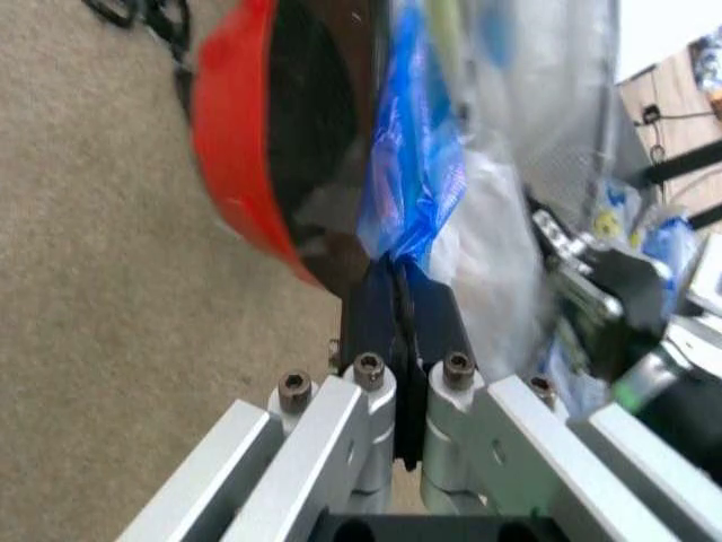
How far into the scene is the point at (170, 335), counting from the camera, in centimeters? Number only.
37.8
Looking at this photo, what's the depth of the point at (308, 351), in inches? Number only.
18.8
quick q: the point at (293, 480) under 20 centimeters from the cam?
Yes.
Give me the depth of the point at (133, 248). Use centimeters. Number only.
36.8
